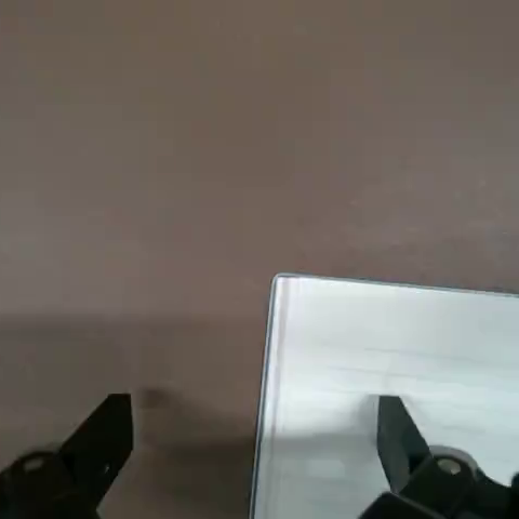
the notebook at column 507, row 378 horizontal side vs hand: right
